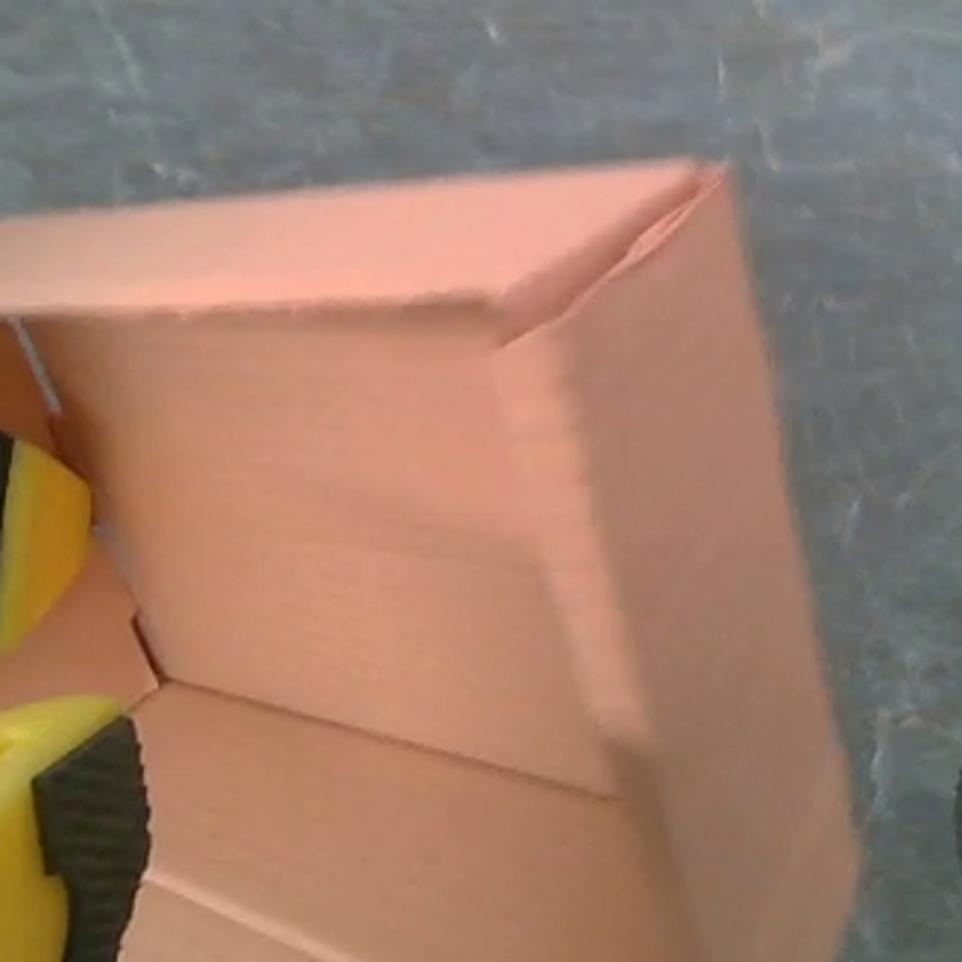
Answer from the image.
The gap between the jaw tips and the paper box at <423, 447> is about 7 cm.
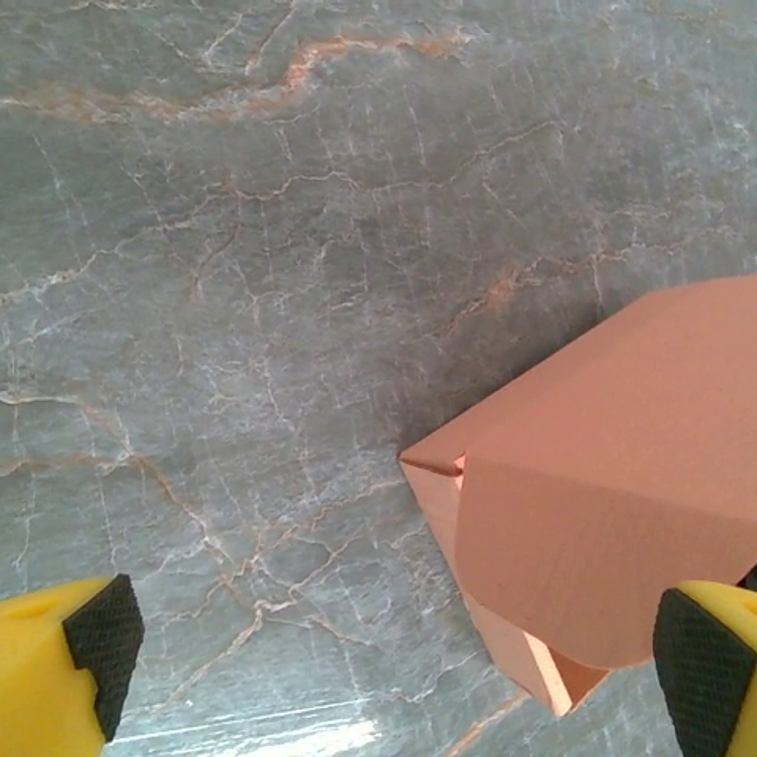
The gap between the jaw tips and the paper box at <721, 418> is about 11 cm.
